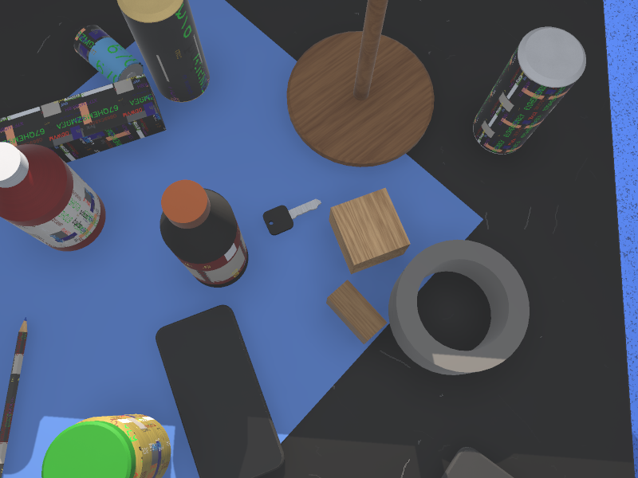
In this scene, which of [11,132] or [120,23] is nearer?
[11,132]

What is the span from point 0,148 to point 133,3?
0.148m

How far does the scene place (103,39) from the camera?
55.9 centimetres

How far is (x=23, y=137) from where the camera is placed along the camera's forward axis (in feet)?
1.722

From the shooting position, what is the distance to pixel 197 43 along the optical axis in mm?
517

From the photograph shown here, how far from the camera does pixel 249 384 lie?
50.0 cm

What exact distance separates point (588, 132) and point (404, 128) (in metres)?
0.185

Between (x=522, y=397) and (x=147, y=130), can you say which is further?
(x=147, y=130)

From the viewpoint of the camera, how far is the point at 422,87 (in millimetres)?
573

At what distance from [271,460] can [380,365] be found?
122 millimetres

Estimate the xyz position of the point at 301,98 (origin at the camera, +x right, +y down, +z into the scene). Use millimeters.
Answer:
(-17, -136, 567)

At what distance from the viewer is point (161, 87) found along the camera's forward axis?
555mm

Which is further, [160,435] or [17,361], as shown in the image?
[17,361]

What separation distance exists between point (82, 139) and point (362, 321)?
299mm

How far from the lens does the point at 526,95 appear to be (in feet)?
1.532

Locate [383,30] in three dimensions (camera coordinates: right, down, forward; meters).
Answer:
(0.067, -0.215, 0.607)

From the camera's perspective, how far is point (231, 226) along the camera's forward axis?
16.83 inches
